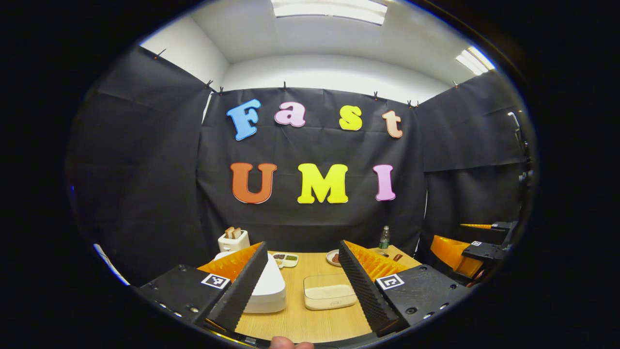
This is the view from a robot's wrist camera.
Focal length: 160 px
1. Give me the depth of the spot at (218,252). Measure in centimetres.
85.4 cm, roughly.
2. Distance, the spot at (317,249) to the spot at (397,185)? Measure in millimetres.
~760 mm
